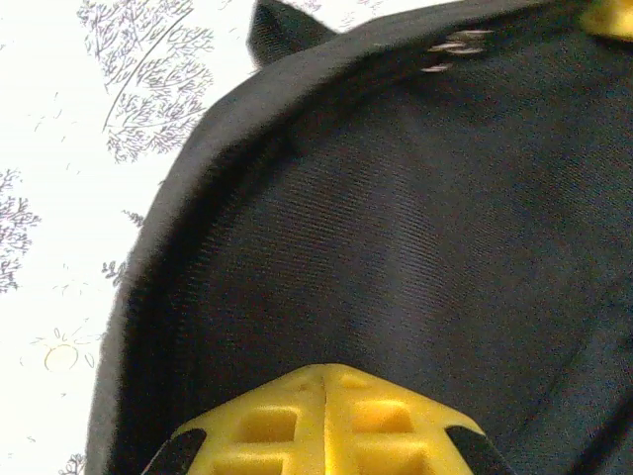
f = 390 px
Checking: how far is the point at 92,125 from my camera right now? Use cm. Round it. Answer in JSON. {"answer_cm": 14}
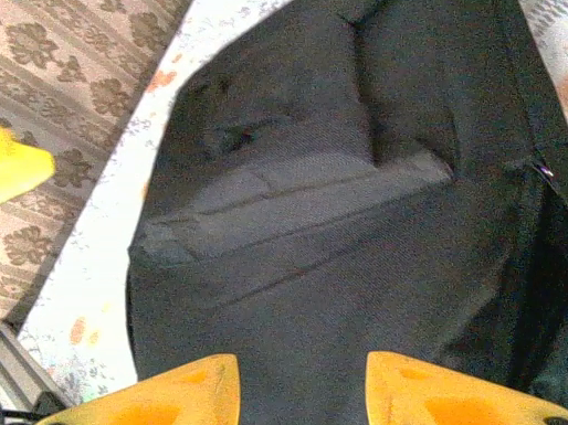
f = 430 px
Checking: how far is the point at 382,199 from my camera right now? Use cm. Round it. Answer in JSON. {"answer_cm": 24}
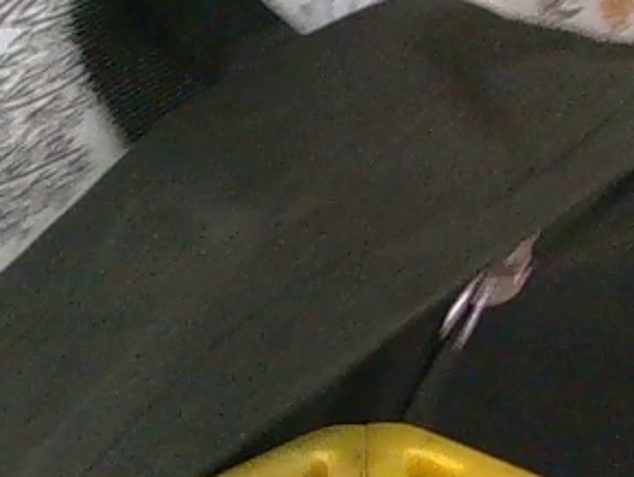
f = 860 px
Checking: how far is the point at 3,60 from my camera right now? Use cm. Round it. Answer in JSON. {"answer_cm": 16}
